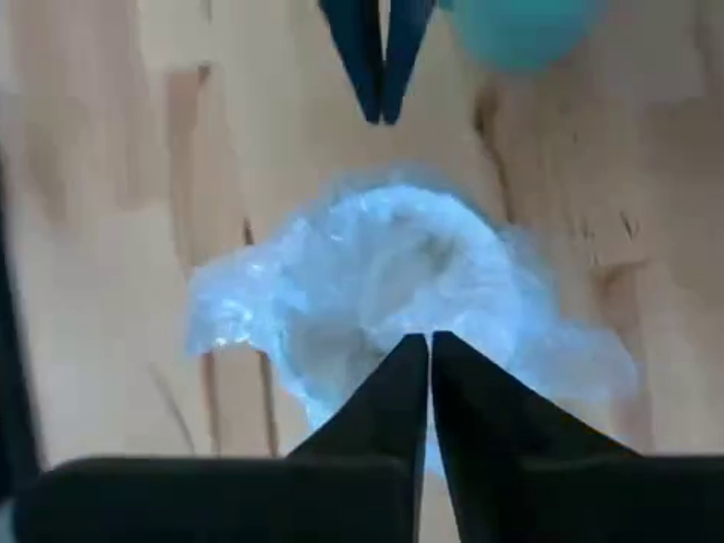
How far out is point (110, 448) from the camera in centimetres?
28.7

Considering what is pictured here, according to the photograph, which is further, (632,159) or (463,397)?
(632,159)

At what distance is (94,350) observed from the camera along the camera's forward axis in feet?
0.95

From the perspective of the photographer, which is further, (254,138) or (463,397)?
(254,138)

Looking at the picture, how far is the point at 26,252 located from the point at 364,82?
0.24m

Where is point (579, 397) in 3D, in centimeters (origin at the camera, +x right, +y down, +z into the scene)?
(11.8, 6.8, 25.8)

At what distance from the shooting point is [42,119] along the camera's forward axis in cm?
29.9

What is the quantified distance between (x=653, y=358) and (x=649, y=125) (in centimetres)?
12.7

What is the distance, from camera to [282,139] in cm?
28.3

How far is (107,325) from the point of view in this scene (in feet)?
0.95

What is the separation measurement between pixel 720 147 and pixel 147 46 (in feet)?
1.08

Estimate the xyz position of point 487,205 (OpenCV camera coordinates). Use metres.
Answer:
(0.070, -0.036, 0.268)

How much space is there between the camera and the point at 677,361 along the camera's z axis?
253 millimetres

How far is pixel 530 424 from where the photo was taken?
0.06m

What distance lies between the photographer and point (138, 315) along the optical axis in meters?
0.29

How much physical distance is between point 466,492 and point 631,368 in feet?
0.72
